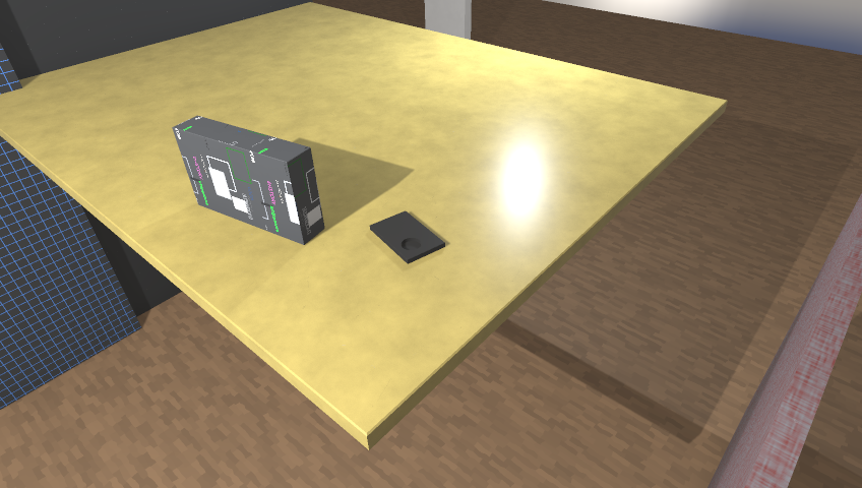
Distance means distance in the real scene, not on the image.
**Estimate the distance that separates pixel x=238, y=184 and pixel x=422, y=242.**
29.8 cm

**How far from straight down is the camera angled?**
53°

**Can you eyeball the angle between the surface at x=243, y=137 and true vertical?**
90°

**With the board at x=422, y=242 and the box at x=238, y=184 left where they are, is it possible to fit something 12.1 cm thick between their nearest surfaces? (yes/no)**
No

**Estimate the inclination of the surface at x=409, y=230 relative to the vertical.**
90°

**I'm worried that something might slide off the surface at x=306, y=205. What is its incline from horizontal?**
90°

